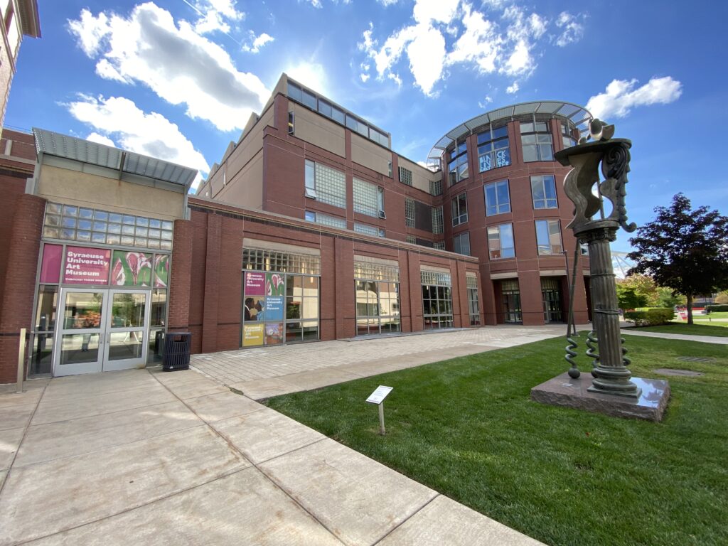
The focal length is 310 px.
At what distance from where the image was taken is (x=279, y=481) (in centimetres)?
315

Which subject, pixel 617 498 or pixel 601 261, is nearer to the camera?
pixel 617 498

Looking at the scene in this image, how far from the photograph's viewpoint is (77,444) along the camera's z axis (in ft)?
13.6

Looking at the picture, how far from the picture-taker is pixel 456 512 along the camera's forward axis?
2576 mm

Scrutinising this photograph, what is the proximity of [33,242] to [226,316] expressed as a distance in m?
6.51

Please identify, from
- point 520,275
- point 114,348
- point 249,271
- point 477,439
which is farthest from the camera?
point 520,275

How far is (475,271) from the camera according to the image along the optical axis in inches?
1182

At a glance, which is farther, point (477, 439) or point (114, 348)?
point (114, 348)

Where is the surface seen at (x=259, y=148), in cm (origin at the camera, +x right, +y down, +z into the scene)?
(-776, -924, 2328)

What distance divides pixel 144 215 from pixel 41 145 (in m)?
2.87

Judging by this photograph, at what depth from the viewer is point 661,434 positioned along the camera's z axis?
156 inches

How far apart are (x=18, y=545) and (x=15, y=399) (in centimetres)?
618

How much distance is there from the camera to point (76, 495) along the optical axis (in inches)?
118

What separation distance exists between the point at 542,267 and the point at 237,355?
27.0 m

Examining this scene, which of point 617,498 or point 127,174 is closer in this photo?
point 617,498

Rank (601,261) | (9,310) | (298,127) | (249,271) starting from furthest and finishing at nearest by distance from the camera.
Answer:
(298,127) > (249,271) > (9,310) > (601,261)

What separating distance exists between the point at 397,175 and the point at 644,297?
37648 mm

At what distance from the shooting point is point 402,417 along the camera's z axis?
194 inches

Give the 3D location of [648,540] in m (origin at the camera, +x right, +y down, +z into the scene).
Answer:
(1.98, 1.87, 2.18)

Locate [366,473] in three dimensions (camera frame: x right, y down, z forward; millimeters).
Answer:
(26, 2097, 3264)

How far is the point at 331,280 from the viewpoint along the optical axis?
17734mm

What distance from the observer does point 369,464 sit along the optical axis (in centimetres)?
345

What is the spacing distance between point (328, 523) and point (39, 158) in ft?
39.4
